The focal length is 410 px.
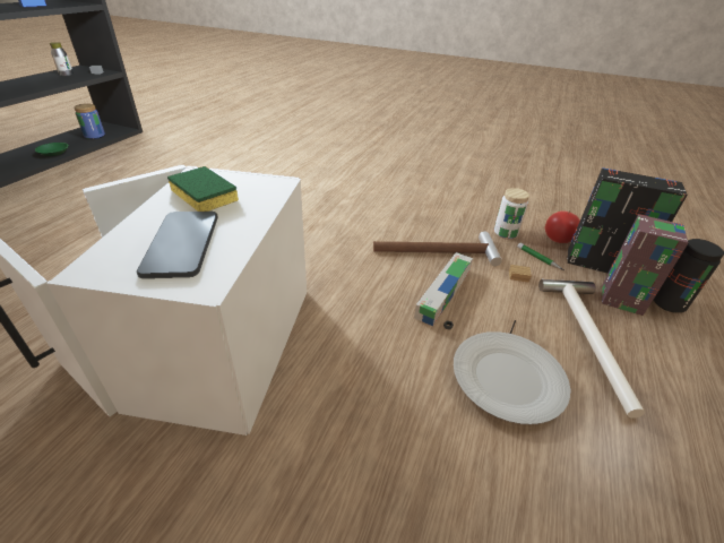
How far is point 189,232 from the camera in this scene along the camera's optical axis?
0.555 m

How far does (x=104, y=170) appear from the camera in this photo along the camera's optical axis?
4.248ft

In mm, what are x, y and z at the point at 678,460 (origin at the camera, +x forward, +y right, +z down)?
(605, 462, 277)

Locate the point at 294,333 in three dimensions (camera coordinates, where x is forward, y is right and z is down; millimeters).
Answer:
(778, -126, 116)

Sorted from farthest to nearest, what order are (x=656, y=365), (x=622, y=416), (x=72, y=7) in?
(x=72, y=7), (x=656, y=365), (x=622, y=416)

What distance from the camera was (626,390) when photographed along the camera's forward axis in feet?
2.202

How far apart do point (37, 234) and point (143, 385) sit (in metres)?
0.690

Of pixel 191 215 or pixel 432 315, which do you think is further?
pixel 432 315

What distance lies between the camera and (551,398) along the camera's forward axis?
67.0 centimetres

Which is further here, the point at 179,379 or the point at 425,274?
the point at 425,274

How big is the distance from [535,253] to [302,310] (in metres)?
0.575

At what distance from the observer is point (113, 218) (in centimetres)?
69.6

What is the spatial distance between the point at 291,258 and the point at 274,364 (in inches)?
7.19

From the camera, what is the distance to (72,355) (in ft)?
1.786

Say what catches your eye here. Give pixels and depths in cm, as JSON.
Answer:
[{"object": "box", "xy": [619, 214], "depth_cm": 88.2}, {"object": "block", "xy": [519, 273], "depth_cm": 92.0}, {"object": "jar", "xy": [689, 275], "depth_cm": 80.5}]

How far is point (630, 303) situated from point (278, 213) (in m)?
0.729

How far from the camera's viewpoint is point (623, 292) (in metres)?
0.843

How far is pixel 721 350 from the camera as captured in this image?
784mm
